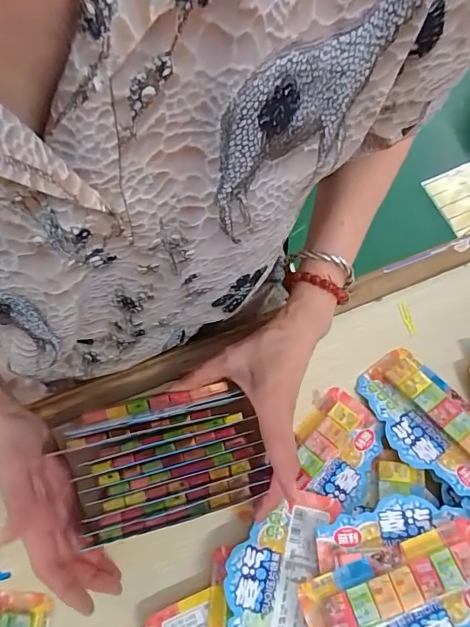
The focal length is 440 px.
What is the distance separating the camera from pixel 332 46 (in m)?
0.200

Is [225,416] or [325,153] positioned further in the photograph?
[225,416]

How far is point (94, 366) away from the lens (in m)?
0.370

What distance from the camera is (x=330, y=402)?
397 millimetres

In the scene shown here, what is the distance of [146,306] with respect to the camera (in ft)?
0.925

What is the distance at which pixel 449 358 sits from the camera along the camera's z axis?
415mm

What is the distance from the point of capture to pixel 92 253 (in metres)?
0.225

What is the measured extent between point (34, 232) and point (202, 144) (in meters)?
0.083

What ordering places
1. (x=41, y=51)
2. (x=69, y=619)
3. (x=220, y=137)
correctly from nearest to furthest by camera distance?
(x=41, y=51) → (x=220, y=137) → (x=69, y=619)

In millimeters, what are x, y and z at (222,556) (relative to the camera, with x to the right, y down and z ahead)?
(-10, 200, 340)

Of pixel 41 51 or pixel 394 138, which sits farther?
pixel 394 138

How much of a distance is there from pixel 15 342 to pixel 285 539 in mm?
246

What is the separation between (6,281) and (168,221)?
0.085 meters

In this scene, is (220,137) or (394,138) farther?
(394,138)

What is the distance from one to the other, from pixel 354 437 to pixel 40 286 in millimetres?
285

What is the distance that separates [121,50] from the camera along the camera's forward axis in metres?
0.144

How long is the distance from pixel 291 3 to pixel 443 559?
0.345 meters

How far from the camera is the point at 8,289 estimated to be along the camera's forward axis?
23.0 centimetres

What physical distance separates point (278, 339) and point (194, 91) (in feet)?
0.726

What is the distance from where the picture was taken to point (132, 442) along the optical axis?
13.88 inches

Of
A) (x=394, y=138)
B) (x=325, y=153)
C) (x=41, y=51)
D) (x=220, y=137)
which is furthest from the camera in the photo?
(x=394, y=138)

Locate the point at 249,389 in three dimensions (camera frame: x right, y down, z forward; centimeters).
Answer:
(1.2, 6.2, 33.9)

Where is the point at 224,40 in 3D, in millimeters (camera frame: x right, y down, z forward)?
(-3, -93, 165)
